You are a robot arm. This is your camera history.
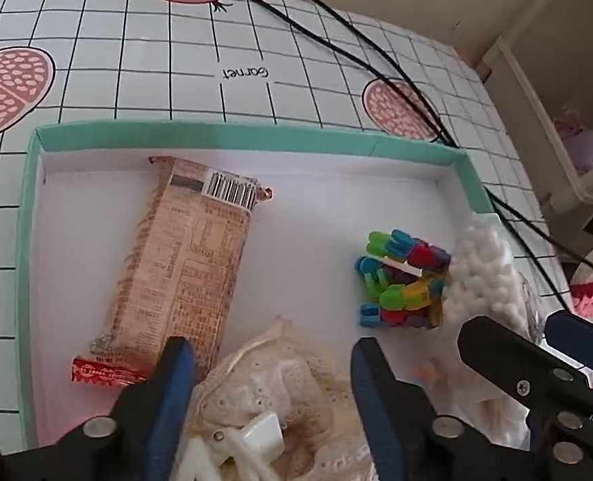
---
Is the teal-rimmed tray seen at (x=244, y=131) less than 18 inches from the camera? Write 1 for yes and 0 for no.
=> 1
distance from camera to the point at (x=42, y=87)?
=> 7.1 inches
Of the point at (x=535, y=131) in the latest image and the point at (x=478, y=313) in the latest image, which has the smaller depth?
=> The point at (x=478, y=313) in the latest image
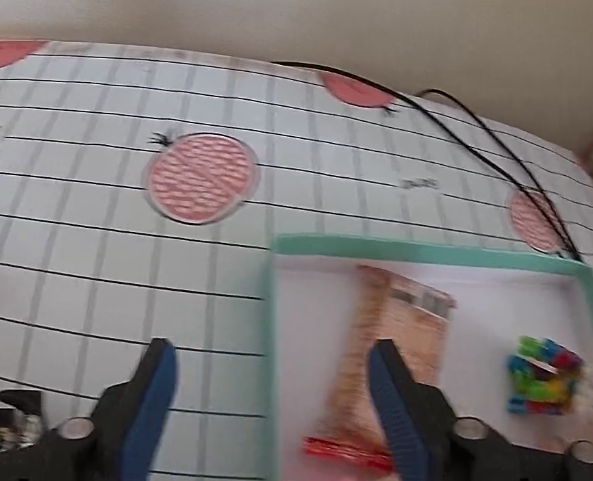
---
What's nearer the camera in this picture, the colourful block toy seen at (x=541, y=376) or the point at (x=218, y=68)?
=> The colourful block toy seen at (x=541, y=376)
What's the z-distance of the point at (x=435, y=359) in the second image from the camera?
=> 7.1 inches
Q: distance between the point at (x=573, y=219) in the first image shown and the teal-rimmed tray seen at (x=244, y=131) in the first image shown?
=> 13.5 inches
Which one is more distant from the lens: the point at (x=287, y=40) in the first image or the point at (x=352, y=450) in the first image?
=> The point at (x=287, y=40) in the first image
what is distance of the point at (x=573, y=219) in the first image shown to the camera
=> 13.8 inches
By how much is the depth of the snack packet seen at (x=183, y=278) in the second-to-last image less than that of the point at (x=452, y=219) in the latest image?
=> 5.0 inches
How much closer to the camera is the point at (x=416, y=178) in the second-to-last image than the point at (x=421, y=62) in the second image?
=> 5.2 inches
